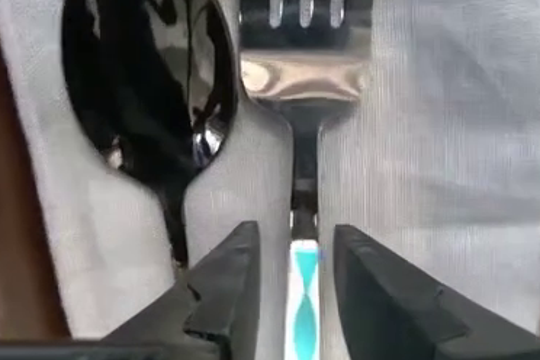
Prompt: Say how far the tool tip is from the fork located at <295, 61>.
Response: about 1.7 inches

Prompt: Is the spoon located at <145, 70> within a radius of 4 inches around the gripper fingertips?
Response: yes

